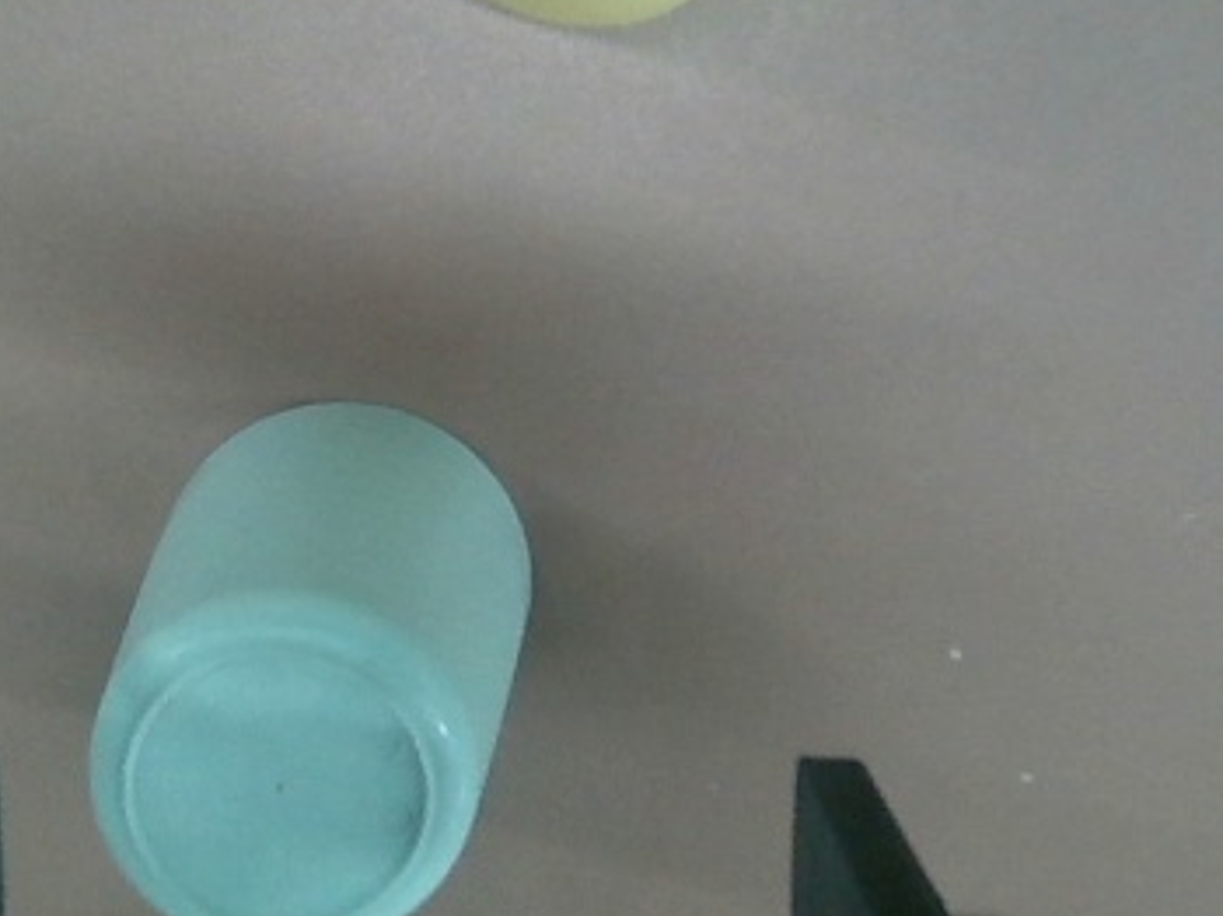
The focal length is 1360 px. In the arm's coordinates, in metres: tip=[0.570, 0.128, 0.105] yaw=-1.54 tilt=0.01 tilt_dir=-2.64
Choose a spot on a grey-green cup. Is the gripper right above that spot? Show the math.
Grey-green cup: pixel (316, 728)
Where the gripper would land: (418, 697)
Gap right in the image ≈ -0.014 m
Gap up in the image ≈ -0.005 m
Image right, in the arm's axes = (cos(yaw), sin(yaw)) = (cos(-1.54), sin(-1.54)) = (0.031, -1.000)
Image up, in the arm's axes = (-sin(yaw), cos(yaw)) = (1.000, 0.031)
Move = gap right × image right + gap up × image up = -0.014 × (0.031, -1.000) + (-0.005) × (1.000, 0.031) = (-0.005, 0.014) m
Goal = tip + move = (0.570, 0.128) + (-0.005, 0.014) = (0.565, 0.142) m
Distance to move = √((-0.005)² + 0.014²) = 0.015 m
Lined up (within 0.02 m)? 0.015 < 0.02, so yes
